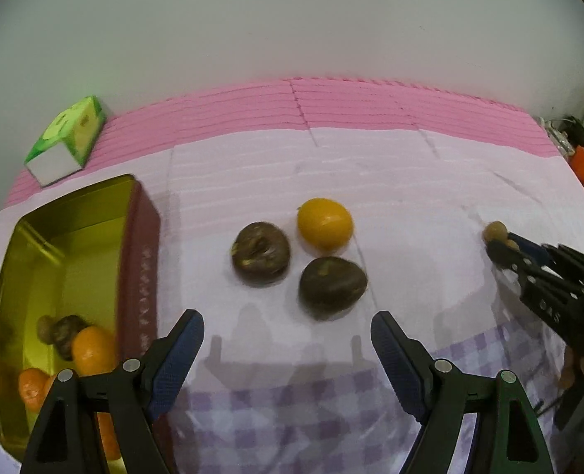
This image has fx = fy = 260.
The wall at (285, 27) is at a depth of 0.27 m.
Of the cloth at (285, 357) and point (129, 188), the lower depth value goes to the cloth at (285, 357).
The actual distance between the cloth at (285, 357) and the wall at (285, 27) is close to 0.39 m.
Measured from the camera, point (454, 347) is 0.14 m away.
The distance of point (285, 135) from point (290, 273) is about 0.16 m.
